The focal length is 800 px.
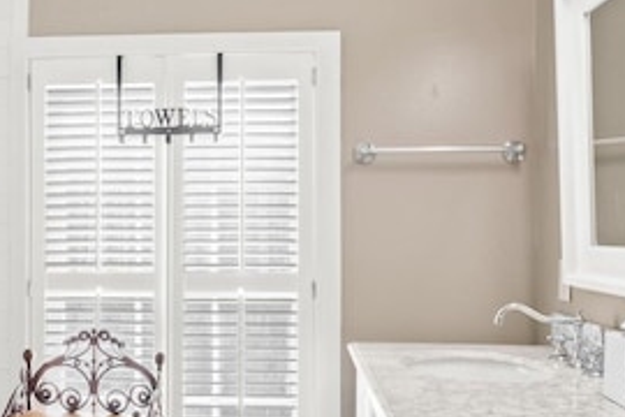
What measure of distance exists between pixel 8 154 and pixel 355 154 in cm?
118

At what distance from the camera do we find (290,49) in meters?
2.68

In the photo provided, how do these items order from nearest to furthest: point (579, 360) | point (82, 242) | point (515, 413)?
point (515, 413) → point (579, 360) → point (82, 242)

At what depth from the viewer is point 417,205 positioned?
2.73m

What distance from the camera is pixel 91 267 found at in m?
2.63

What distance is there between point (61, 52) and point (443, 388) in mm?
1665

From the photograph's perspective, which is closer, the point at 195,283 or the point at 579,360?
the point at 579,360

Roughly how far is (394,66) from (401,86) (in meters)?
0.07

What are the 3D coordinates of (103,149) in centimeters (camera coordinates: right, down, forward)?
(-70, -20, 262)

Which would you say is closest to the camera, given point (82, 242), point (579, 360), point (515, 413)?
point (515, 413)

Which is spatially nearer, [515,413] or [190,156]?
[515,413]

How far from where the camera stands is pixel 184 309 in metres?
2.63

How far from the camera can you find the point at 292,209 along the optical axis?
267 cm

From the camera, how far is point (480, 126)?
2.76 metres

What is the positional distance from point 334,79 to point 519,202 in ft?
2.35

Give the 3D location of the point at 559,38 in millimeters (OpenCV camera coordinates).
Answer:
(677, -479, 2429)

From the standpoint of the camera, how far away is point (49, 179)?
2.62m

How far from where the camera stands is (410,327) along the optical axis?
8.90 ft

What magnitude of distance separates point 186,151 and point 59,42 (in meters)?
0.58

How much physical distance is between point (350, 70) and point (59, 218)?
109 centimetres

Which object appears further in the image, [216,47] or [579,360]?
[216,47]

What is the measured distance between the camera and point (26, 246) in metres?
2.62

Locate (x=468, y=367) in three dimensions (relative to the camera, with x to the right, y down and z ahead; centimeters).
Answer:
(42, 44, 232)
